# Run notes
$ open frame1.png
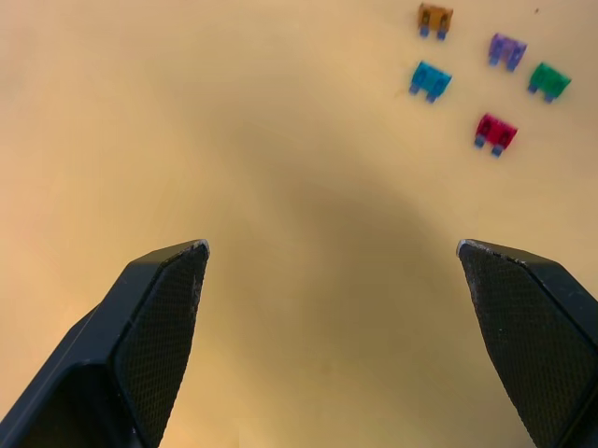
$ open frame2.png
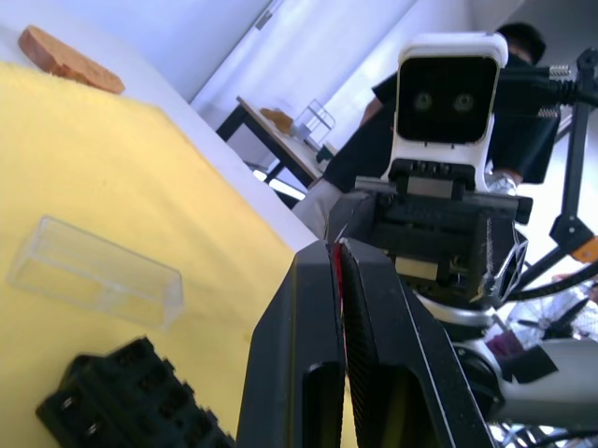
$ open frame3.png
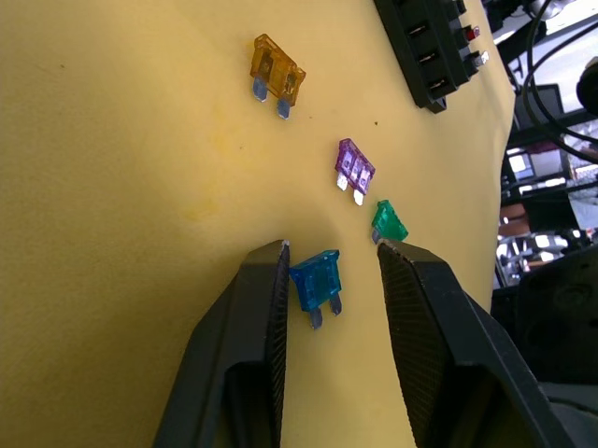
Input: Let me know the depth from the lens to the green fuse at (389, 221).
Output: 145 mm
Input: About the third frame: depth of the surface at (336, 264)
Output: 108 mm
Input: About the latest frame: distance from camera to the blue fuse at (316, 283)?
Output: 95 mm
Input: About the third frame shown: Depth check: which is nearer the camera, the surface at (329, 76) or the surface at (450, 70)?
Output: the surface at (329, 76)
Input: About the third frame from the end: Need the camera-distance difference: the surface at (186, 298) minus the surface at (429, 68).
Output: -111 mm
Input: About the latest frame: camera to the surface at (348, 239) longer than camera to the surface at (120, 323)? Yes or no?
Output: yes
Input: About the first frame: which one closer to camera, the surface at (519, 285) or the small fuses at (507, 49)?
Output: the surface at (519, 285)
